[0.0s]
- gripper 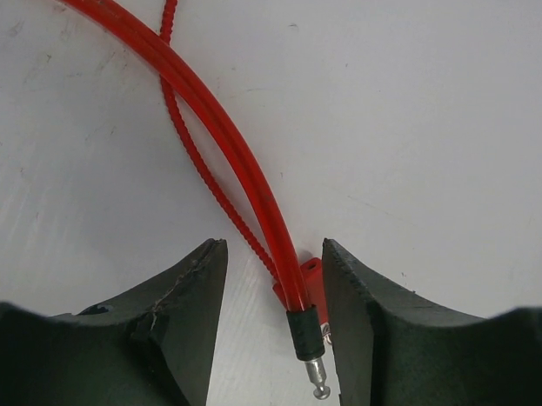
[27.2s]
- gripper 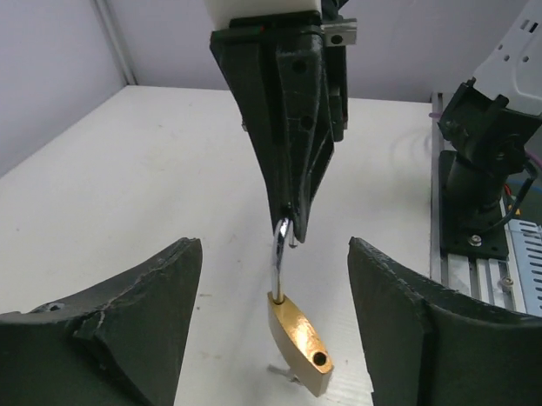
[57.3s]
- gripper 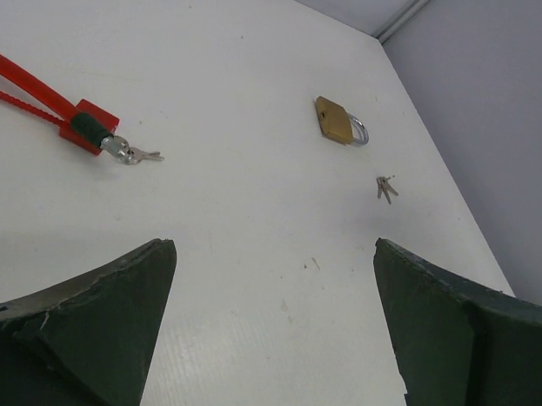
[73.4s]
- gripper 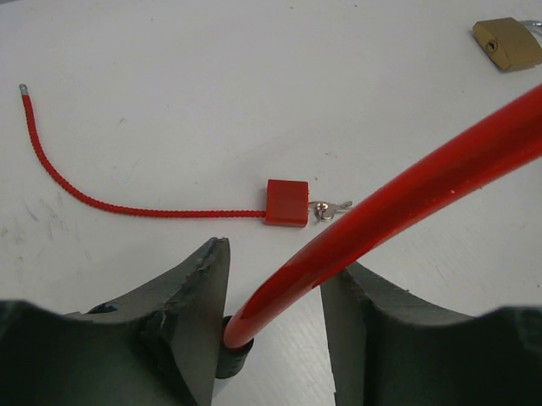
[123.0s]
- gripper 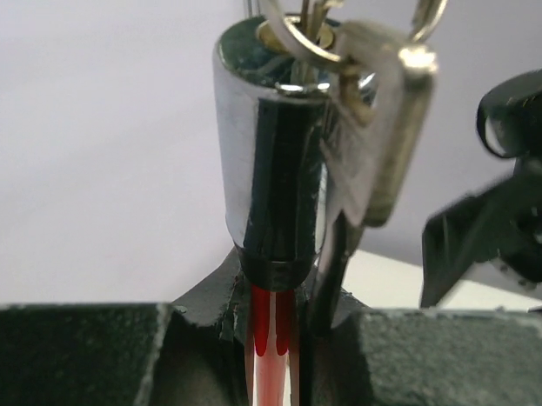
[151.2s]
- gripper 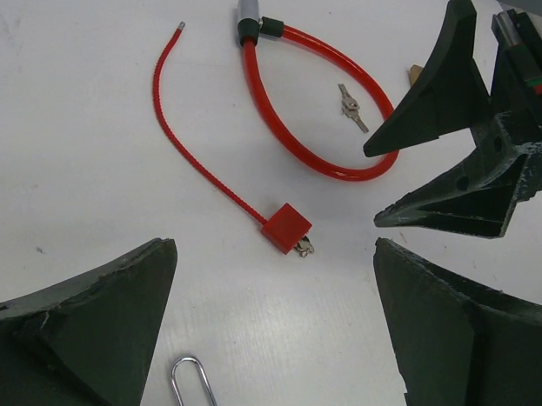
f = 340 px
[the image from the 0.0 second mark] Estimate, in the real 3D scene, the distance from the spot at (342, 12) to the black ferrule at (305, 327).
Approximately 0.185 m

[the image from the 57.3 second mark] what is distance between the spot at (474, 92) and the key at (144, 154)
Approximately 0.704 m

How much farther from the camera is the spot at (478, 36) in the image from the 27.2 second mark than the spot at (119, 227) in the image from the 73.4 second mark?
0.340 m

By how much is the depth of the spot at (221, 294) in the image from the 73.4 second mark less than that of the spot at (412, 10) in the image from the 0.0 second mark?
0.089 m

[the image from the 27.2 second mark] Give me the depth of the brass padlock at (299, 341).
Approximately 0.215 m

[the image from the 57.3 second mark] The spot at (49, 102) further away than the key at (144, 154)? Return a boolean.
False

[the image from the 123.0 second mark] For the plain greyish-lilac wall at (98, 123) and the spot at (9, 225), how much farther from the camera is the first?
Approximately 0.076 m

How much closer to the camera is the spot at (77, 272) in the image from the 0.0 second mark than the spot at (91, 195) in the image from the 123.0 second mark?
0.359 m

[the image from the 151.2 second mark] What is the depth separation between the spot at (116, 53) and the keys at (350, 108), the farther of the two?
Approximately 0.079 m

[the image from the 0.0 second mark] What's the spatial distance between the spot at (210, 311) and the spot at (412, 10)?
Approximately 0.226 m

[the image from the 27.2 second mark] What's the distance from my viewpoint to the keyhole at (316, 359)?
Approximately 0.215 m

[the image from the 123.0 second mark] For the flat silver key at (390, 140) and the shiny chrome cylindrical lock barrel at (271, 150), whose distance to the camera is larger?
The shiny chrome cylindrical lock barrel

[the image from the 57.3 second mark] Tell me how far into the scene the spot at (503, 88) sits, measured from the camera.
Approximately 0.670 m

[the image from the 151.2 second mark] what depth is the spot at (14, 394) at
Approximately 0.064 m

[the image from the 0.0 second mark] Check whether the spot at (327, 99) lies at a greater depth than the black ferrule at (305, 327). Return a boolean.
True

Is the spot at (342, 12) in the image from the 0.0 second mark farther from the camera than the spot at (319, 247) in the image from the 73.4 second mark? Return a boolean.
True

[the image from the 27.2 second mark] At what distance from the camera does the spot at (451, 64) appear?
Approximately 0.628 m

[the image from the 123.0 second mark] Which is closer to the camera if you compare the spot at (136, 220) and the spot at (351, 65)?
The spot at (351, 65)

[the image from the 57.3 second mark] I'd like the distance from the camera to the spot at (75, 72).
Approximately 0.291 m

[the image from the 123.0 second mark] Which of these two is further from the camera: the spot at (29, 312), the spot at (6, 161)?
The spot at (6, 161)

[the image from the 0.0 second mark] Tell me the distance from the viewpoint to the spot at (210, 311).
Approximately 0.115 m

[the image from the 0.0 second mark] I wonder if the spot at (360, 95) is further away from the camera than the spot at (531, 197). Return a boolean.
False

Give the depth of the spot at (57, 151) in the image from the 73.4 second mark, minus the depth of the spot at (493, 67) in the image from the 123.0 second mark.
-0.320 m

